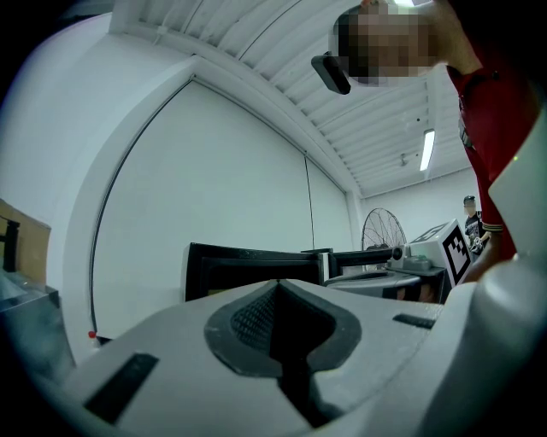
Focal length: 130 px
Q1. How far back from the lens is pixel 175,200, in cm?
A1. 61.9

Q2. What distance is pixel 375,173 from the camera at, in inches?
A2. 98.6

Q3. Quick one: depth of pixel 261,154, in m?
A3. 1.172

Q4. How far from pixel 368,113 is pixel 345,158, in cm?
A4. 97.5

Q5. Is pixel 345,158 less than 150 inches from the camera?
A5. Yes.

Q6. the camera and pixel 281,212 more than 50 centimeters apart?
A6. Yes.

